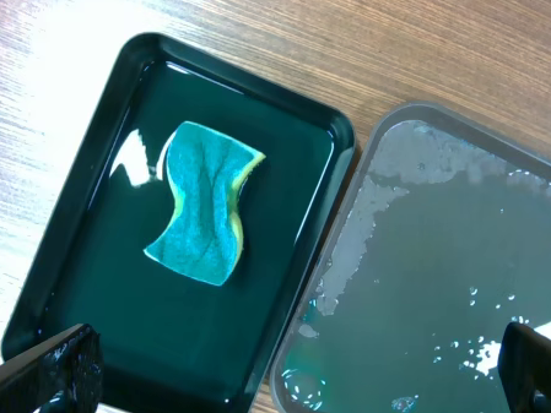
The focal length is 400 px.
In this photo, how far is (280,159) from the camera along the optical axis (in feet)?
1.112

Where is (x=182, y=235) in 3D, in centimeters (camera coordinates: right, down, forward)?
(-7.0, 2.2, 30.7)

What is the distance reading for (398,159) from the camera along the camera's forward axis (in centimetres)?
34.4

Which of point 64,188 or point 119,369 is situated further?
point 119,369

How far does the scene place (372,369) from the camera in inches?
13.70

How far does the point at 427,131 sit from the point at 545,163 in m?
0.114

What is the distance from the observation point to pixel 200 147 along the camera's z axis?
0.305 m

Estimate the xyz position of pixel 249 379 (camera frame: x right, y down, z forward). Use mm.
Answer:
(-21, 147, 339)

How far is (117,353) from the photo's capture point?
13.21 inches

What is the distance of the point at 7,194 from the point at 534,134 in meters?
0.458

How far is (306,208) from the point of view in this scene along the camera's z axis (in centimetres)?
34.1

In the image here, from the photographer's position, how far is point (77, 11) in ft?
1.084

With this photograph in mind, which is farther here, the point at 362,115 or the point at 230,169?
the point at 362,115

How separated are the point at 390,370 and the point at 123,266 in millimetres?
247

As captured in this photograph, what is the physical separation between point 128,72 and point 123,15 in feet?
0.194

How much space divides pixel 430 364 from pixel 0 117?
41.8 centimetres

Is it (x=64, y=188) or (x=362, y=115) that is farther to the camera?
(x=362, y=115)

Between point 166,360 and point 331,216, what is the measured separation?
18.4 centimetres

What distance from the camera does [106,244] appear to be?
0.333 metres

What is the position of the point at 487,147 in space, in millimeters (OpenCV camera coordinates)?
(192, -53, 346)

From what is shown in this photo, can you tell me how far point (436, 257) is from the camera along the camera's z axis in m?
0.348
